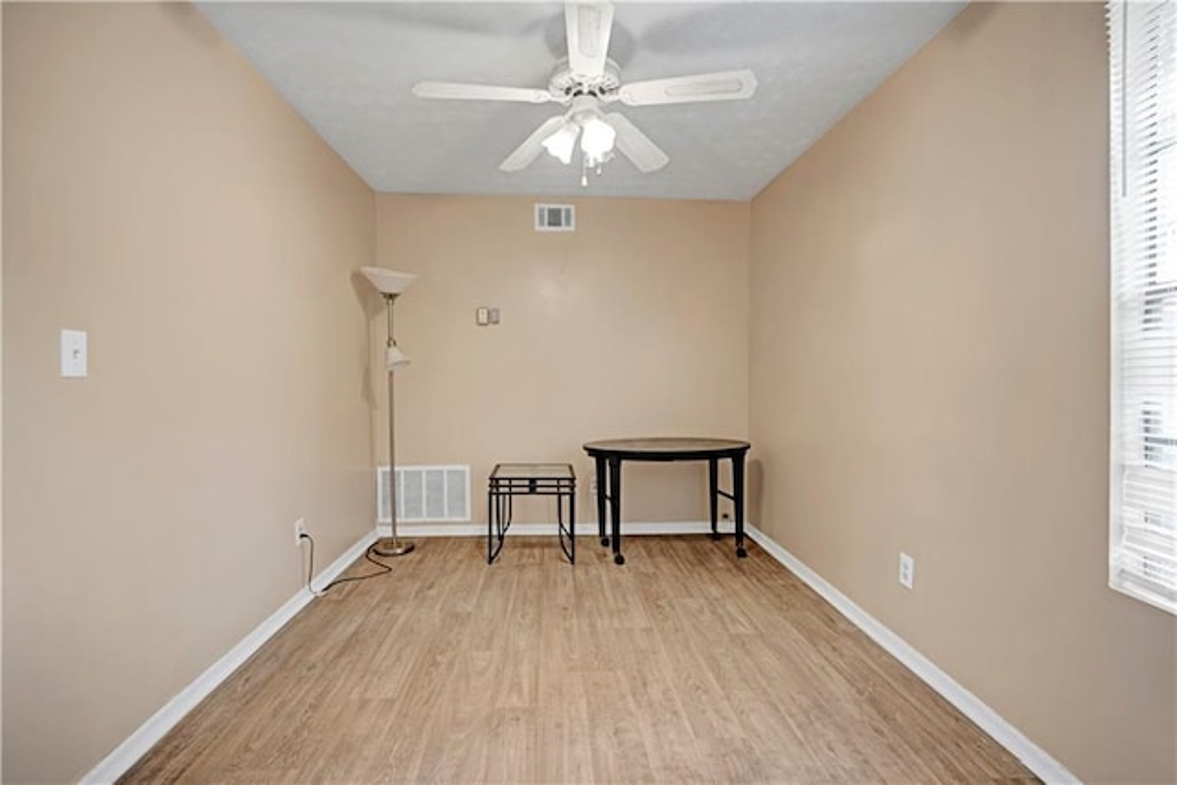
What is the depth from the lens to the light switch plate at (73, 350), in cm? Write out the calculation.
Edge pixels: (74, 329), (73, 377)
Actual span across the line of sight ~ 12.1 cm
Apparent span = sqrt((74 - 73)**2 + (377 - 329)**2) = 48 px
Focal length ~ 580 px
Depth = focal length * actual span / apparent span = 580 * 12.1 / 48 = 146.2 cm
